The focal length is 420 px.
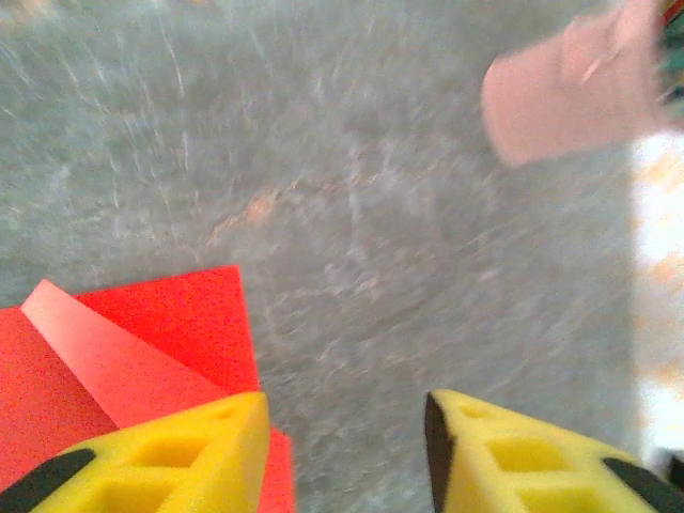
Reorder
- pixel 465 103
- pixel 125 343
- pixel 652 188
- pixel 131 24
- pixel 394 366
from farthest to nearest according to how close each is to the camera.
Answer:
pixel 652 188
pixel 465 103
pixel 394 366
pixel 131 24
pixel 125 343

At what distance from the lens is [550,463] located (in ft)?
0.209

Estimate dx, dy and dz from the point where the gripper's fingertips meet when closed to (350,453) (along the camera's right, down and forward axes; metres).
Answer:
(0.006, 0.076, 0.142)

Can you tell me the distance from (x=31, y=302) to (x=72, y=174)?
49 mm

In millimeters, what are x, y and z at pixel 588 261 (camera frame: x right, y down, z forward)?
(282, 4, 467)

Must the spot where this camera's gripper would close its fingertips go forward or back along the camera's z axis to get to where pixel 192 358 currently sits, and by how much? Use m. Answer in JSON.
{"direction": "forward", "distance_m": 0.083}

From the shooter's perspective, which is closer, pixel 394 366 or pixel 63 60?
pixel 63 60

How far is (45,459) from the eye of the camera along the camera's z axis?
0.473 ft

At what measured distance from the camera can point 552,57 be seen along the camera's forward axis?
0.296 meters

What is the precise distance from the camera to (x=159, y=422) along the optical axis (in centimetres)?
7.6

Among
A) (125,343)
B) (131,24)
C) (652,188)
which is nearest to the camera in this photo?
(125,343)

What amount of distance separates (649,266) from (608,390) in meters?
0.208

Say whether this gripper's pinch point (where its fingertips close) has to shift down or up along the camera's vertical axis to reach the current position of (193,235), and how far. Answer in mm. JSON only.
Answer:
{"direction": "up", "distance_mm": 44}

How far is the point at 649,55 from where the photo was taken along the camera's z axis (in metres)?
0.252

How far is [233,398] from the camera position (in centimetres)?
8.7

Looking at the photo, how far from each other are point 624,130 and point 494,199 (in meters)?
0.098

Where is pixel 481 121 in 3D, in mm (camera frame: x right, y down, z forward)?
(116, -110, 337)

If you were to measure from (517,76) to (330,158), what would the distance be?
18.3 cm

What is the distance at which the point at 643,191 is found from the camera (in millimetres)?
596

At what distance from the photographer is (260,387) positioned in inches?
7.91

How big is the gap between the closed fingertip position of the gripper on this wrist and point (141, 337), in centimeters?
10.5

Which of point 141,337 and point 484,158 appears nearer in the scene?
point 141,337

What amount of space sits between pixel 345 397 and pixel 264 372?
0.056 m

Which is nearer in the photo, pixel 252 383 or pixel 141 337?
pixel 141 337

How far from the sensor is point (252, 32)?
0.206 metres

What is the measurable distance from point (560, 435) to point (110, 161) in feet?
0.561

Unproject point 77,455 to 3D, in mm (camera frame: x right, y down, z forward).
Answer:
(-41, 31, 66)
